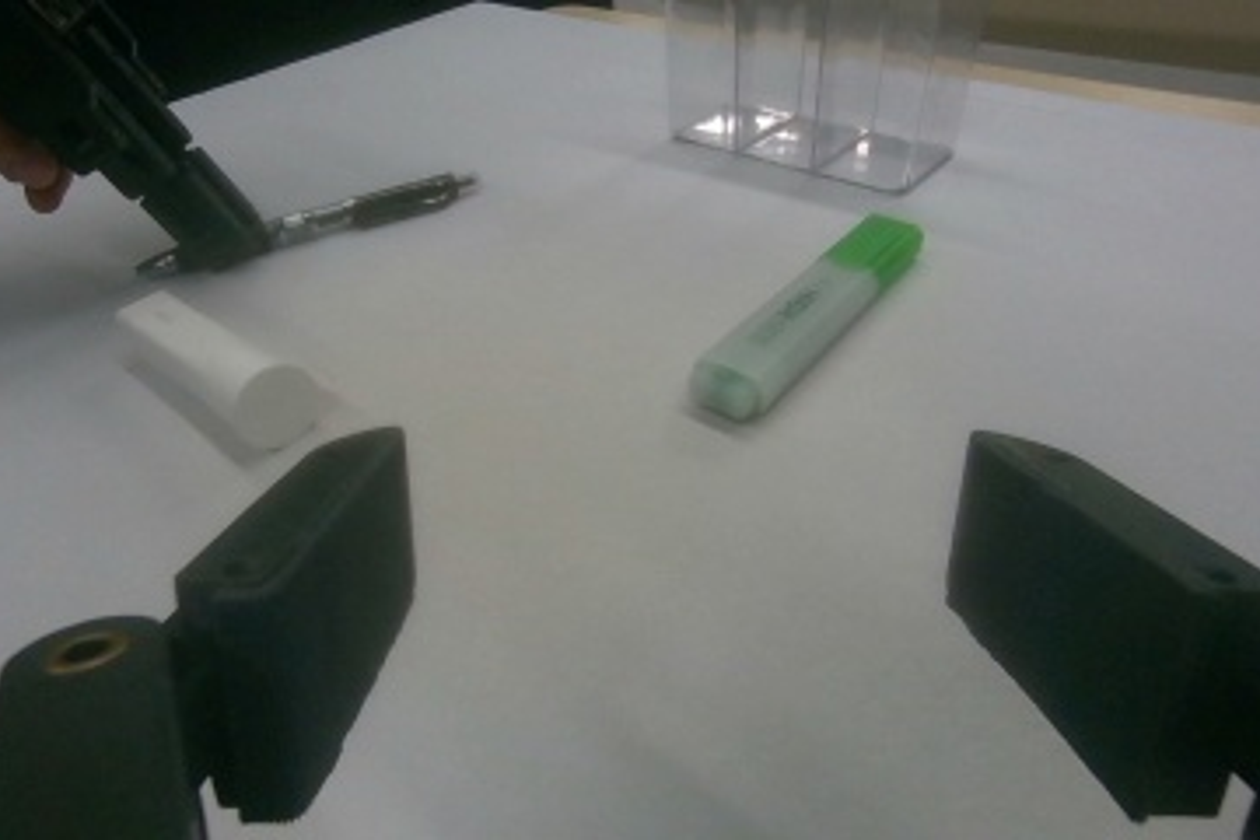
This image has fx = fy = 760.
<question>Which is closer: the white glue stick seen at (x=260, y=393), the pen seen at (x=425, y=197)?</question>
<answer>the white glue stick</answer>
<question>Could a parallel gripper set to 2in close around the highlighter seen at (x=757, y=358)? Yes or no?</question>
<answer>yes</answer>
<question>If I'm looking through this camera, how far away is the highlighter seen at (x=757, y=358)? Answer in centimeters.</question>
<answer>about 22.4cm</answer>
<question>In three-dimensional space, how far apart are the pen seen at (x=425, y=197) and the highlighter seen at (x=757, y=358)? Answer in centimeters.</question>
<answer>about 19.7cm</answer>
